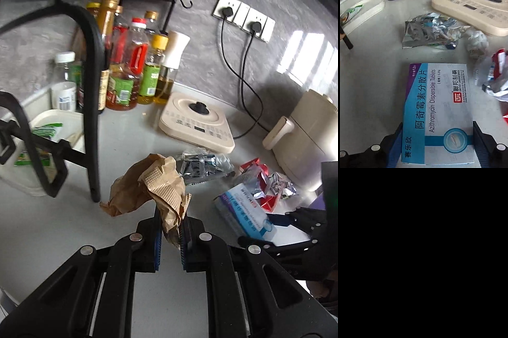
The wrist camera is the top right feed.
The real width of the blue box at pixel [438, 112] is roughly 6 cm.
